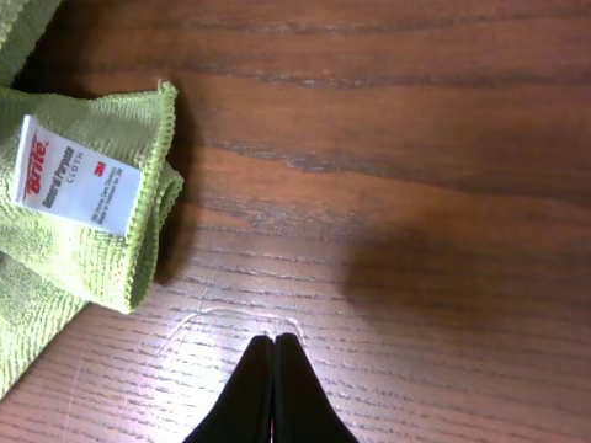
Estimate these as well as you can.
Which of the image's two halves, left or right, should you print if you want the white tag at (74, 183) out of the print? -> right
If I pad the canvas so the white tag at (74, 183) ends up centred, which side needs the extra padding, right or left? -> left
